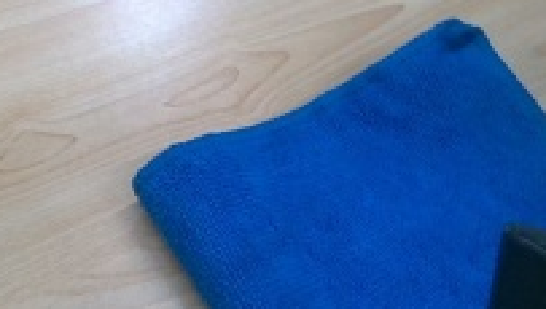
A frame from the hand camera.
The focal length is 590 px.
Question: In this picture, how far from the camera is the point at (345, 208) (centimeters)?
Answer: 20.8 cm.

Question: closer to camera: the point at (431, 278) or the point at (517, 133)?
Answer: The point at (431, 278).

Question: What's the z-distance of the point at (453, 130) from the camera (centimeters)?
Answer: 23.9 cm.

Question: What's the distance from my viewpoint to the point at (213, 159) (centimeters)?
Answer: 19.5 cm.

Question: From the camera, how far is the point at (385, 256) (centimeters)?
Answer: 20.1 cm.

